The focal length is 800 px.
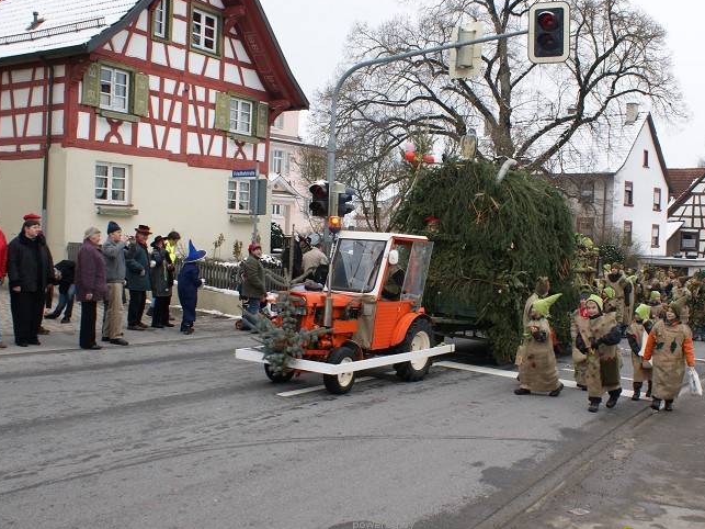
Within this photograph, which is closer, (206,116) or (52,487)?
(52,487)

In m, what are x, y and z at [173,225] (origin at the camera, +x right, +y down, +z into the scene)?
(-5.37, -1.17, 24.05)

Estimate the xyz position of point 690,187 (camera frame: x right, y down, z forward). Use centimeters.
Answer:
(2477, -567, 5767)

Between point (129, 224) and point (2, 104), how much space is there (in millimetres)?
4880

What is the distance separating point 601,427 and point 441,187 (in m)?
5.32

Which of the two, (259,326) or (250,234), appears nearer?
(259,326)

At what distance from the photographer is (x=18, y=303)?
12537 millimetres

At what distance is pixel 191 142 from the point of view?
2458 centimetres

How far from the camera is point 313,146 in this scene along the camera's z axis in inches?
1388

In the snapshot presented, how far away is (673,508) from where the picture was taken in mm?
5962

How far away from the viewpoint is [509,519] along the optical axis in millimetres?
5611

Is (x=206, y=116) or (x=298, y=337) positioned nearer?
(x=298, y=337)

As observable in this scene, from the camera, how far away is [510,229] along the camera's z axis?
12.3 meters

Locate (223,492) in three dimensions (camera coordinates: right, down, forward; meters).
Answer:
(-0.95, 1.67, 5.93)

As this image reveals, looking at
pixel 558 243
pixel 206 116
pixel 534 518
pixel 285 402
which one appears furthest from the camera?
pixel 206 116

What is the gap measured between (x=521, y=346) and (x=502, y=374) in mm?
1495

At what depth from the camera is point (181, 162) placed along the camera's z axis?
24231 millimetres

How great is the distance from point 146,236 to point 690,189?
5105 cm

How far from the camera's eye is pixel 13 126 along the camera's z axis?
22258 mm

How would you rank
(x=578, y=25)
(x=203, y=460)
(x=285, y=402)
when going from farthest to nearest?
(x=578, y=25) > (x=285, y=402) > (x=203, y=460)

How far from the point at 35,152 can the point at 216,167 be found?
223 inches

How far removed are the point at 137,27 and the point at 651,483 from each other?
19.9 meters

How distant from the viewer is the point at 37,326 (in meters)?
13.1
